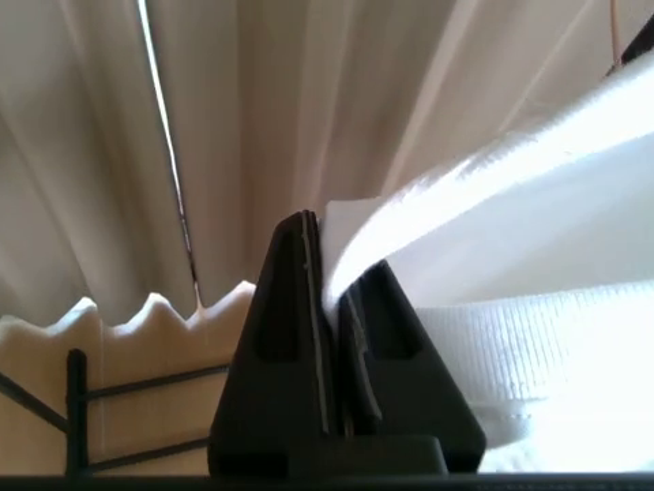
What's the range from the camera to the surface at (161, 318)?
A) 67.7 centimetres
B) 110.4 centimetres
C) 180.1 centimetres
Answer: B
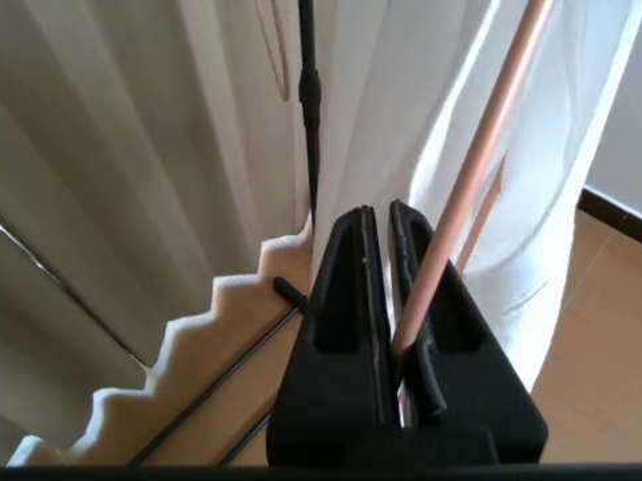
What's the range from the camera to the surface at (562, 354)?
A) 110.0 centimetres
B) 39.9 centimetres
C) 24.0 centimetres
D) 66.2 centimetres
Answer: A
